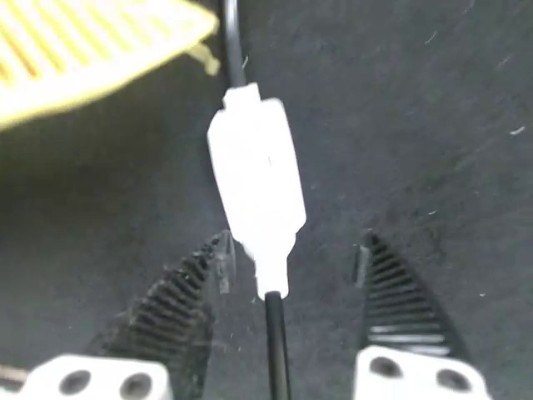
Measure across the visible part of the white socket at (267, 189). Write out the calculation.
True span ≈ 3.0 cm
Opposite edges: (221, 201), (300, 182)
Span in the image = √((300 - 221)² + (201 - 182)²) = 81 px
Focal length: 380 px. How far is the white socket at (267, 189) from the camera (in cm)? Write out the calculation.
Depth = focal length · true span / span in the image = 380 · 3.0 / 81 = 14.1 cm
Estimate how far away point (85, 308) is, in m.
0.19
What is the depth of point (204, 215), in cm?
16.7
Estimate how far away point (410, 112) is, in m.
0.15
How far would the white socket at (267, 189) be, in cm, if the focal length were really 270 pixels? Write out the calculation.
Depth = focal length · true span / span in the image = 270 · 3.0 / 81 = 10.0 cm
